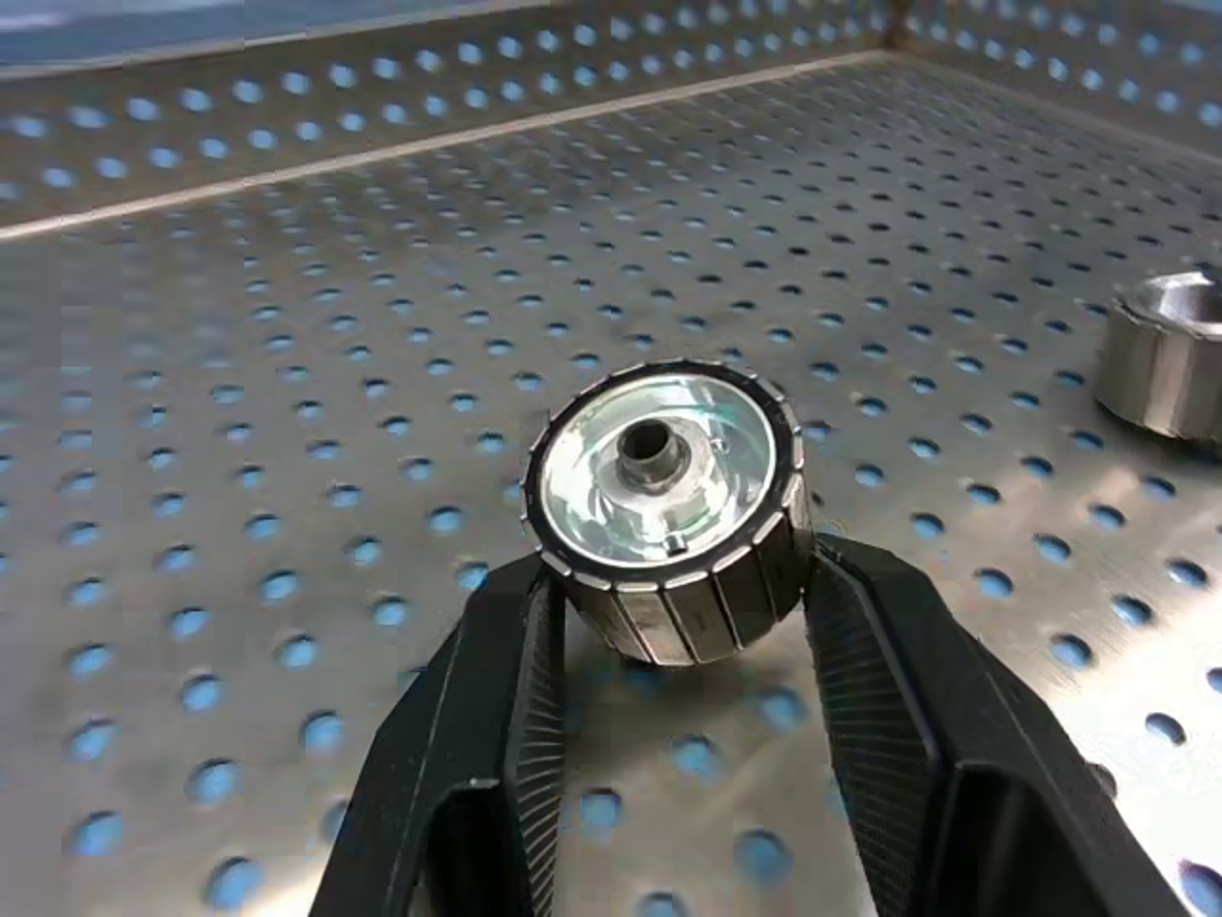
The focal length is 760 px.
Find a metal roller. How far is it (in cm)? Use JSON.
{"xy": [663, 488], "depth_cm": 9.3}
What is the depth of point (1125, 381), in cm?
15.5
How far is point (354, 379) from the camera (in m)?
0.168
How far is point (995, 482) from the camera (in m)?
0.148
